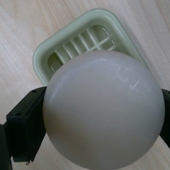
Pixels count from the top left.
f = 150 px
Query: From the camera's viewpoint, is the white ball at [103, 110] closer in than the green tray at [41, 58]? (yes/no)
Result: yes
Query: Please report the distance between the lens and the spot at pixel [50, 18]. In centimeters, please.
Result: 15.8
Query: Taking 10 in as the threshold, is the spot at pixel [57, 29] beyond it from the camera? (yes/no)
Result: no
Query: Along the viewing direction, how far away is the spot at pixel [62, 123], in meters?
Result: 0.077
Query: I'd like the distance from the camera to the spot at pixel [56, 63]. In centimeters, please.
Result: 15.1
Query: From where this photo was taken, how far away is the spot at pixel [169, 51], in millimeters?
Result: 155
